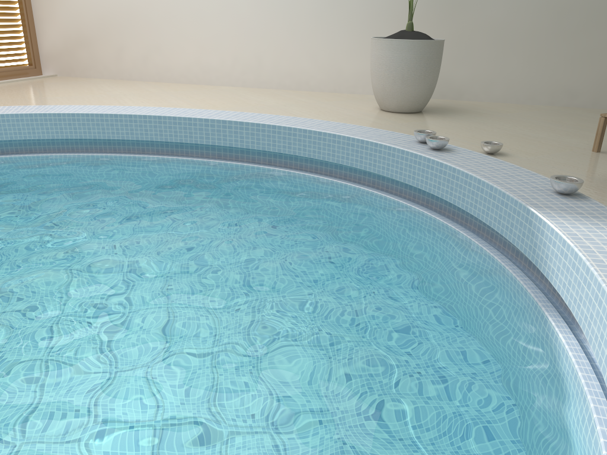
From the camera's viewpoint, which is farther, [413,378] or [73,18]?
[73,18]

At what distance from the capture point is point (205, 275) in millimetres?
2316

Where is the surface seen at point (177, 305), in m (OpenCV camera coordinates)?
(-0.50, 0.31, 2.07)

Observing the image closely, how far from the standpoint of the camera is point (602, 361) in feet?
5.00

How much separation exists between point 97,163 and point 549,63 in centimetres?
444

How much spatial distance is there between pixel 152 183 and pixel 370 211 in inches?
58.7

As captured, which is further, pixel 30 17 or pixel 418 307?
pixel 30 17

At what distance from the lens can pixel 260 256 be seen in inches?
98.7

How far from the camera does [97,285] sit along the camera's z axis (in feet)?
7.25

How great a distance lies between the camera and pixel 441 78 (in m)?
5.67

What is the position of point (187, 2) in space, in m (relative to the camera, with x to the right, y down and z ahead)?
(-1.36, -2.63, 6.13)

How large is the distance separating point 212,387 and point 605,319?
1.19 m

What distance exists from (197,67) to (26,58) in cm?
250

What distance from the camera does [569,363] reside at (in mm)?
1776

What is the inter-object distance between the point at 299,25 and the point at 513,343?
192 inches

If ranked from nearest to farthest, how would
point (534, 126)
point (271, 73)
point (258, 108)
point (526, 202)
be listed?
1. point (526, 202)
2. point (534, 126)
3. point (258, 108)
4. point (271, 73)

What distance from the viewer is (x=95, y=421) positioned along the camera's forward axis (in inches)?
58.1

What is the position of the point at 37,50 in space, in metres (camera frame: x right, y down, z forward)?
(-3.48, -2.31, 6.88)

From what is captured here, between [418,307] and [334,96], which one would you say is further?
[334,96]

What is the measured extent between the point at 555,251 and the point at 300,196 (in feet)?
5.56

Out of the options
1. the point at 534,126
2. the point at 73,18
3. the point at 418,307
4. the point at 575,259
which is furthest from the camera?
the point at 73,18

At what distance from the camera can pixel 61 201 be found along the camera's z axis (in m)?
3.16

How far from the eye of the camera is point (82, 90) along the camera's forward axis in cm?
577
